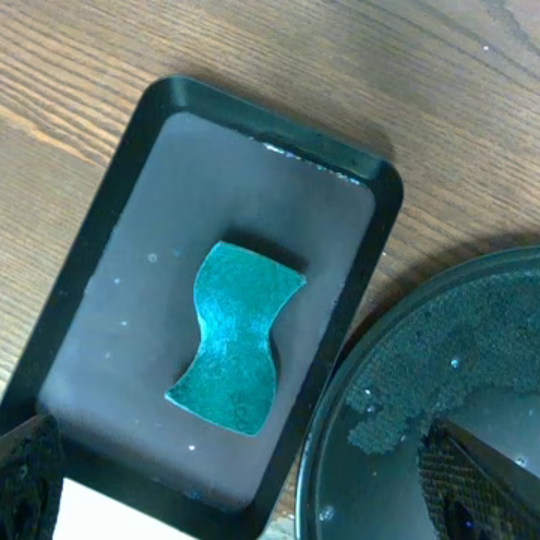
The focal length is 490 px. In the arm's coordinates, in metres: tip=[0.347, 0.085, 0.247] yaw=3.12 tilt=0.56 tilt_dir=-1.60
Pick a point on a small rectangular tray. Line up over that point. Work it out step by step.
Small rectangular tray: pixel (239, 480)
Going straight down, the gripper lands at: (236, 357)
Offset right in the picture ~ 0.003 m
Offset up in the picture ~ -0.088 m
Picture right, in the arm's axes = (cos(yaw), sin(yaw)) = (cos(3.12), sin(3.12)) = (-1.000, 0.022)
Picture up, in the arm's axes = (-sin(yaw), cos(yaw)) = (-0.022, -1.000)
Move = offset right * picture right + offset up * picture up = 0.003 * (-1.000, 0.022) + (-0.088) * (-0.022, -1.000) = (-0.001, 0.088) m
Goal = tip + move = (0.347, 0.085) + (-0.001, 0.088) = (0.346, 0.173) m
Distance to move = sqrt((-0.001)**2 + 0.088**2) = 0.088 m
Lined up to begin with (within 0.02 m)? 0.088 >= 0.02, so no
